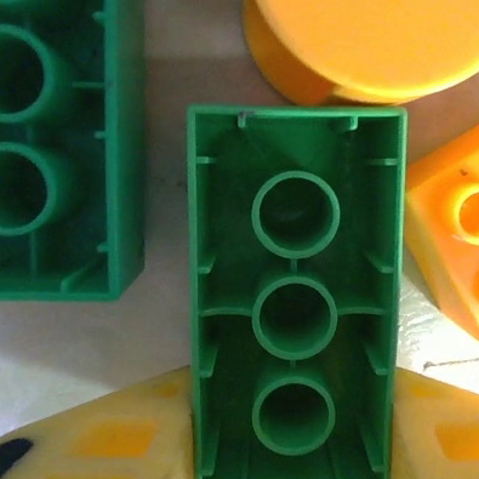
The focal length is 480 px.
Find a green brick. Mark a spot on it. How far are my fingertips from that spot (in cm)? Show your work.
Where the fingertips would meet: pixel (291, 363), depth ≈ 9.5 cm
Green brick: pixel (295, 189), depth ≈ 8.5 cm
Forward = object depth - fingertip depth = 8.5 - 9.5 = -1.0 cm
Right of the fingertips ≈ 0.1 cm
Down from the fingertips ≈ -3.4 cm
Total distance = √(forward² + right² + down²) = √((-1.0)² + 0.1² + (-3.4)²) = 3.5 cm
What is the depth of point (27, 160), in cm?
7.9
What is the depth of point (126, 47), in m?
0.072
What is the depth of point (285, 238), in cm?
7.9
